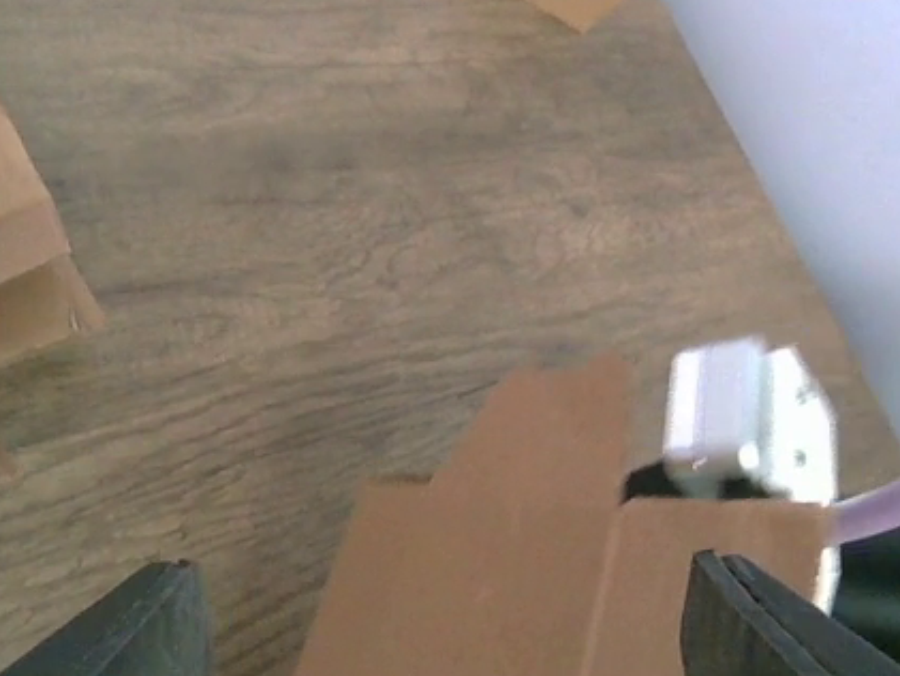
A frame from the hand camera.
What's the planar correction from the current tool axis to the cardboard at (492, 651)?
right: 1.3 cm, then down: 10.7 cm
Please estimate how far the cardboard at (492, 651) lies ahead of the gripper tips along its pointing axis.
roughly 9.1 cm
